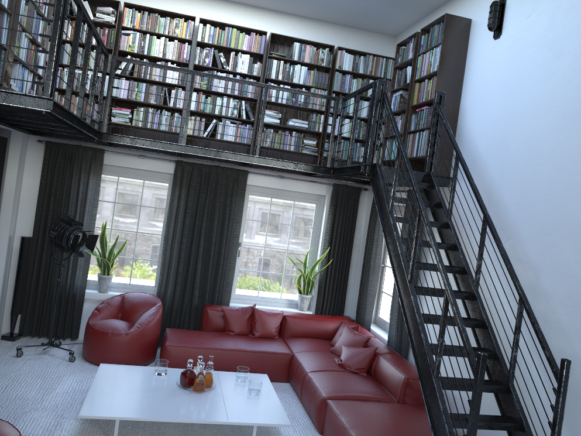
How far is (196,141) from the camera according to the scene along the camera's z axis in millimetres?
6642

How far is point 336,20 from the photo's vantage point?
6797 mm

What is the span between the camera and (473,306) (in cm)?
412

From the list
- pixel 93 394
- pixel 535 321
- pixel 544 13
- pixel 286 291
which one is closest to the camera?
pixel 535 321

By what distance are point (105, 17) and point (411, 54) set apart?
11.9ft

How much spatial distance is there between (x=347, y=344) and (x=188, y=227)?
96.1 inches

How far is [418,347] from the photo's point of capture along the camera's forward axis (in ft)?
12.3

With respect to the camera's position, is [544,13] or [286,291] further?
[286,291]

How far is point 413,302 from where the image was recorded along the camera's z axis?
3861 mm

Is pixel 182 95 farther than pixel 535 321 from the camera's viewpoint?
Yes

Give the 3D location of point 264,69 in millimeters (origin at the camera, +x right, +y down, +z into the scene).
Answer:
(-341, -1924, 6645)

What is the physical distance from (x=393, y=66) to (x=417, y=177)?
8.05 feet

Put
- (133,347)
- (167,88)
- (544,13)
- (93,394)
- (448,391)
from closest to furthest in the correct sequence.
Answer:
(544,13), (93,394), (448,391), (133,347), (167,88)

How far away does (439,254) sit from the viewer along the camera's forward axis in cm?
363

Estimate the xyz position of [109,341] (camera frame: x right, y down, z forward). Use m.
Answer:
(-1.95, 1.33, 5.64)

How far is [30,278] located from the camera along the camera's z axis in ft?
20.5

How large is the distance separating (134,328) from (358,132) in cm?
368

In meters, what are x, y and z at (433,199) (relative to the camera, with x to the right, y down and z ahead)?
(1.36, -0.17, 4.95)

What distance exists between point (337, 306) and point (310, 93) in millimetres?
2904

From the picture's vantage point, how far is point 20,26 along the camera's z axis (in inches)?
177

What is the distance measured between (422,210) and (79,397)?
11.6 feet

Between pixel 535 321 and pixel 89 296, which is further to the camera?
pixel 89 296

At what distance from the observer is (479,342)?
157 inches
